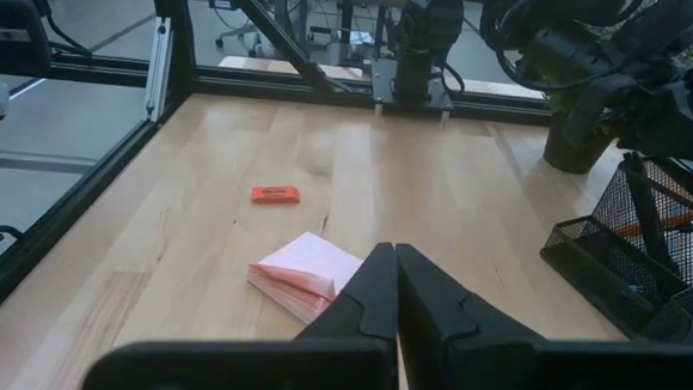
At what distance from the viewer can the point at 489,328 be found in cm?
6.1

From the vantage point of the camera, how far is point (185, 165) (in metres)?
0.452

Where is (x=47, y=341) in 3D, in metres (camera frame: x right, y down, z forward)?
(-0.204, 0.100, 0.268)

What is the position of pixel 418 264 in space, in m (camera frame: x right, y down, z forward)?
(0.017, 0.016, 0.087)

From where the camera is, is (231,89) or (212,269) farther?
(231,89)

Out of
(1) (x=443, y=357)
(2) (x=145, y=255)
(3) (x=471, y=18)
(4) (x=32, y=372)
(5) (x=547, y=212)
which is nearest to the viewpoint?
(1) (x=443, y=357)

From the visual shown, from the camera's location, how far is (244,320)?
0.294 metres

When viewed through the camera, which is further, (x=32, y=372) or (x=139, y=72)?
(x=139, y=72)

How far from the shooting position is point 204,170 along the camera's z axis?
0.449 m

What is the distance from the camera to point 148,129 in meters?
0.507

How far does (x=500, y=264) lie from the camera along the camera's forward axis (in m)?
0.363

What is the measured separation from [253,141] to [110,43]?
3.088 meters

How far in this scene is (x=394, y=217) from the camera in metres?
0.409

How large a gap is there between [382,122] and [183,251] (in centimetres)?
35.2

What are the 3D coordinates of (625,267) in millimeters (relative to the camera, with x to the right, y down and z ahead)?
(264, 68, 352)

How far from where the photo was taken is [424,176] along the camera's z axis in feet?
1.562

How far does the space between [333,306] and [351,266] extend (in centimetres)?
27.2

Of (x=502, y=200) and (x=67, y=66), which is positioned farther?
(x=67, y=66)

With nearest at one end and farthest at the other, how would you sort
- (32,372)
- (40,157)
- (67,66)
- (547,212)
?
(32,372) < (547,212) < (67,66) < (40,157)

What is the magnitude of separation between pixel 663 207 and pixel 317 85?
468 millimetres

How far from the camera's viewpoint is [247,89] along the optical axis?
2.024 ft

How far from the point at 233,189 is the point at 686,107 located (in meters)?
0.410

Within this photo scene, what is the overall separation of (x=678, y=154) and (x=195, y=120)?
1.774 ft
